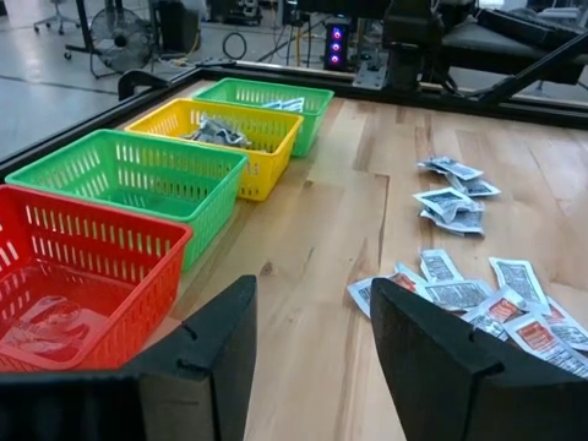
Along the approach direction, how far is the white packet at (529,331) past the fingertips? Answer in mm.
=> 136 millimetres.
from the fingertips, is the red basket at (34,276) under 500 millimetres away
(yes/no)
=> Yes.
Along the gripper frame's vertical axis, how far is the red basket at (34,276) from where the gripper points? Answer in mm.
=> Go 83 millimetres down.
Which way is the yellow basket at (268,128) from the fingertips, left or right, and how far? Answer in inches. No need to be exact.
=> Left: 1 inch.
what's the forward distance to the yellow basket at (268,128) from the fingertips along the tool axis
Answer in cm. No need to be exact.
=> 40 centimetres.
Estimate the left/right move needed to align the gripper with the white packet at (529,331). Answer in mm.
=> Right: 163 millimetres.
